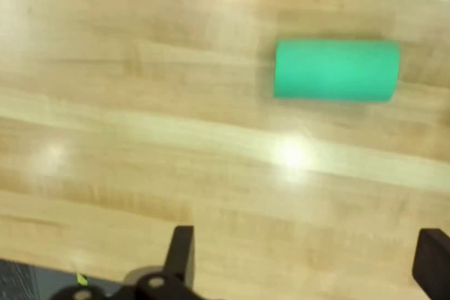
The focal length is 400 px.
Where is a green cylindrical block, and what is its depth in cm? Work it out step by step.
Position in the image: (328, 69)
Edges: (275, 66), (398, 72)
Size in pixels = √((398 - 275)² + (72 - 66)²) = 123 px
Physical size ≈ 7.3 cm
Depth = focal length · physical size / size in pixels = 400 · 7.3 / 123 = 23.7 cm
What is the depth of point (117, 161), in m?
0.348
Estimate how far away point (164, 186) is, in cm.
35.5
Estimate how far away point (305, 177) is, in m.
0.330
